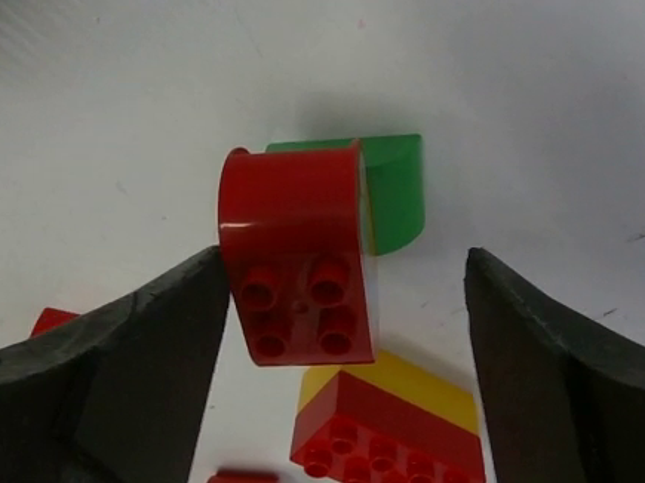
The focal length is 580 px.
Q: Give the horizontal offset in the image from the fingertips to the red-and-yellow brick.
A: Right 1.5 cm
